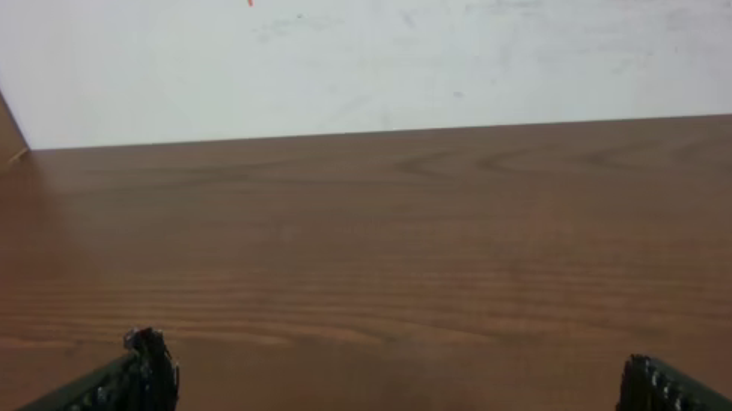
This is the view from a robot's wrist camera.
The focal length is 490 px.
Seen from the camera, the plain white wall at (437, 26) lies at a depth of 55.1 centimetres.
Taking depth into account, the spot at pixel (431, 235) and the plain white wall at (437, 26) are 26.7 centimetres apart.
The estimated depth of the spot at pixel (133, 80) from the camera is 63.1 centimetres.
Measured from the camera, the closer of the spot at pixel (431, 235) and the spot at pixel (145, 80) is the spot at pixel (431, 235).
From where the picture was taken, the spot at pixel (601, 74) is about 55.4 centimetres away.
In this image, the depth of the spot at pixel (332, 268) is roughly 39.3 centimetres.
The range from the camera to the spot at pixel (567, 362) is 28.8 centimetres.
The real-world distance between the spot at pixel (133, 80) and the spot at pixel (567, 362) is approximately 59.3 centimetres.
